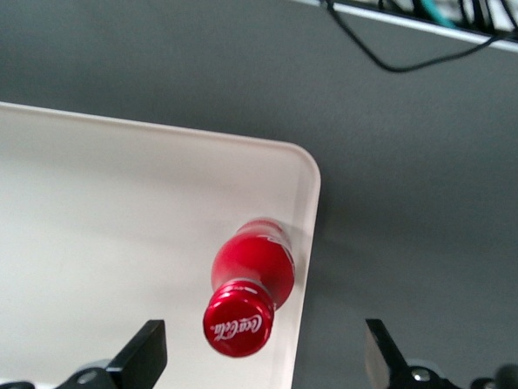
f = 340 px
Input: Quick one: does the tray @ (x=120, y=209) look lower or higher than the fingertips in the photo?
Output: The tray @ (x=120, y=209) is higher in the photo.
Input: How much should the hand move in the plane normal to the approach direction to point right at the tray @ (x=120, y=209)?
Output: You'd move 13.5 cm left and 3.5 cm up.
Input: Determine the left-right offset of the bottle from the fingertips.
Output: Looks like 0.8 cm left.
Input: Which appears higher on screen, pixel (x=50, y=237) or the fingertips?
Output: In the picture, pixel (x=50, y=237) appears higher than the fingertips.
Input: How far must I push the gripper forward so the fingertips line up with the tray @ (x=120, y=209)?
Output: Approx. 14.7 cm.
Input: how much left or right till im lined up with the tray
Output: Roughly 13.5 cm left.
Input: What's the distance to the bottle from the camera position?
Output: I'd estimate 14.8 cm.
